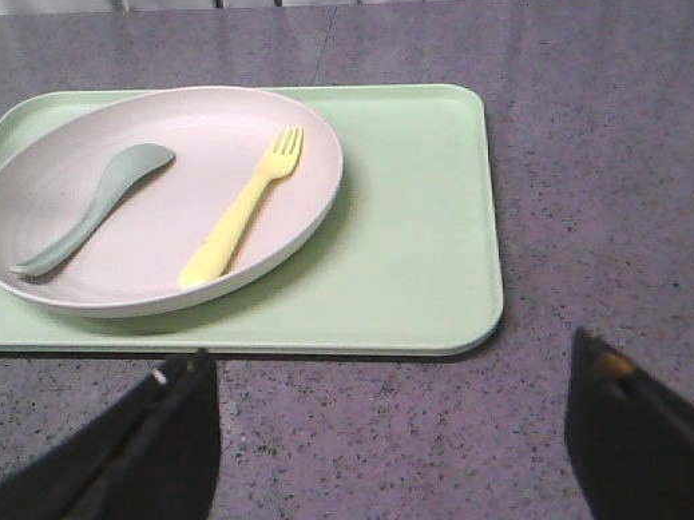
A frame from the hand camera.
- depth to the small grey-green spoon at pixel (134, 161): 44.7 centimetres
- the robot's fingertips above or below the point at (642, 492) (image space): above
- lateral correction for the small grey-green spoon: left
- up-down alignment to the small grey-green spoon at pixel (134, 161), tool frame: down by 5.1 centimetres
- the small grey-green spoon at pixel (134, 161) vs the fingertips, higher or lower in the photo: higher
